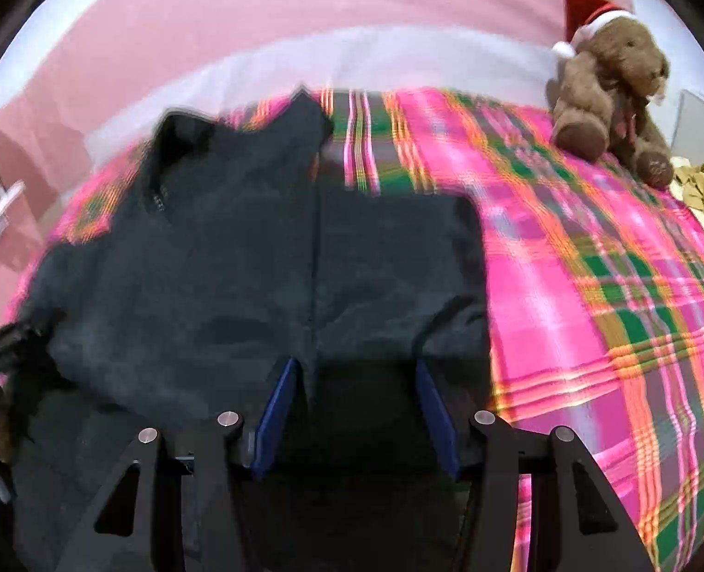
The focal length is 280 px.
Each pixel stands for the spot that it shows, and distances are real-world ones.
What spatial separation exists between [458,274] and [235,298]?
0.117 meters

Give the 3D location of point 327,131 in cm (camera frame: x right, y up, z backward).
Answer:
(-2.3, 14.6, -24.2)

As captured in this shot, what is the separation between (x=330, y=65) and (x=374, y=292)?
0.613 meters

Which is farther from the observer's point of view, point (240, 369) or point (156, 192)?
point (156, 192)

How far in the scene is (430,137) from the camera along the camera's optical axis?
375 mm

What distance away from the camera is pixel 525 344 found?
0.521 ft

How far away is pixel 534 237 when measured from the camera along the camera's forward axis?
225 mm

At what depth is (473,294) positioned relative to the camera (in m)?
0.125

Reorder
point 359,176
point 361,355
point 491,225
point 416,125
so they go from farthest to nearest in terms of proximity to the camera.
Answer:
point 416,125
point 359,176
point 491,225
point 361,355

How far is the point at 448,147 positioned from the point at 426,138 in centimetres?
4.1

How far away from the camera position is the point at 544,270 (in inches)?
7.78

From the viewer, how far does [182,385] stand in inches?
4.68

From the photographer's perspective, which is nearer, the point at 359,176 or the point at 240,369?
the point at 240,369

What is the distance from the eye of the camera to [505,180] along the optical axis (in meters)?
0.294

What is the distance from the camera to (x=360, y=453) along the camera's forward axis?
0.101 metres

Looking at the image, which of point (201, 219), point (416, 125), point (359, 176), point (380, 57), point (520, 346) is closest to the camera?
point (520, 346)

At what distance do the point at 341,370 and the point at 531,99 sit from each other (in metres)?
0.757

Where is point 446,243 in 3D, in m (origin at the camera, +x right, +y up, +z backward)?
(0.049, 0.022, -0.143)

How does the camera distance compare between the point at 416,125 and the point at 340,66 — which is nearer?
the point at 416,125

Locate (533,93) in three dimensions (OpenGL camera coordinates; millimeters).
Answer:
(438, 472, -464)

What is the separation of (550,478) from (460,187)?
0.962ft

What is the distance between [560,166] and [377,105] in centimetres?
35.4

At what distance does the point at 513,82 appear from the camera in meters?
0.460
